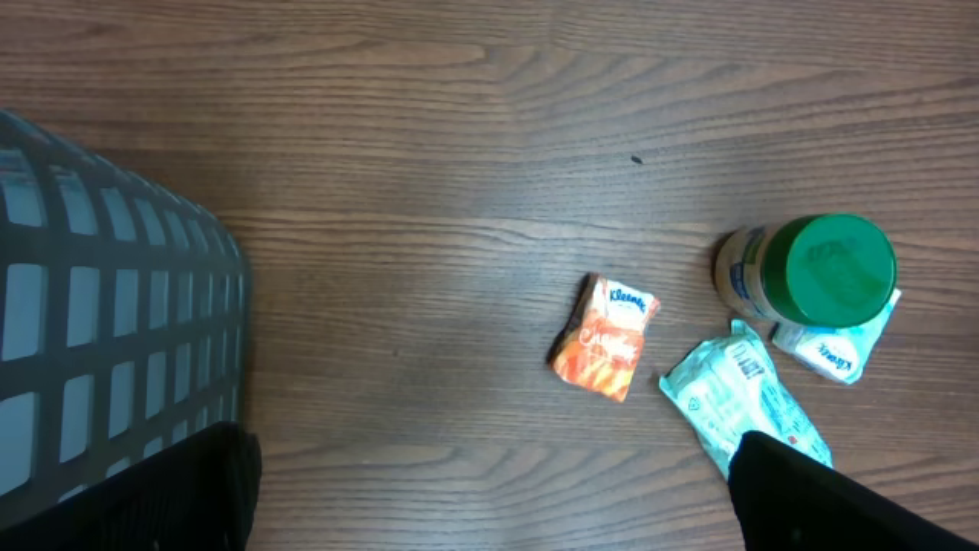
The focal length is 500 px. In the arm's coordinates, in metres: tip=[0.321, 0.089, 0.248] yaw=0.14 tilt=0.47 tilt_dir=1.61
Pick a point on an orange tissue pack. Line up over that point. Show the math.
Orange tissue pack: pixel (608, 335)
Where the gripper would land: (471, 330)
Error right in the image ≈ 0.089 m
Error up in the image ≈ 0.000 m
Image right, in the arm's axes = (cos(yaw), sin(yaw)) = (cos(0.14), sin(0.14)) = (0.990, 0.140)
Image up, in the arm's axes = (-sin(yaw), cos(yaw)) = (-0.140, 0.990)
Move = error right × image right + error up × image up = 0.089 × (0.990, 0.140) + 0.000 × (-0.140, 0.990) = (0.088, 0.012) m
Target = tip + move = (0.321, 0.089) + (0.088, 0.012) = (0.409, 0.101) m
Length of the move = √(0.088² + 0.012²) = 0.089 m
Lined up before moving (within 0.02 m)? 0.089 ≥ 0.02, so no
